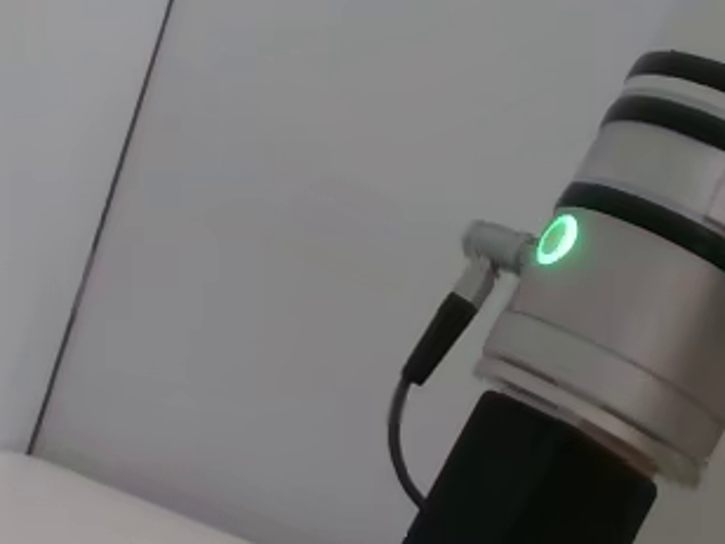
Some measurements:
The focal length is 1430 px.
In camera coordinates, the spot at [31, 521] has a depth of 0.82 m.
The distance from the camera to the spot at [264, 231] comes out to 0.96 m.
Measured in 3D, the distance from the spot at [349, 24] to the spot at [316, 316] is 0.20 m.
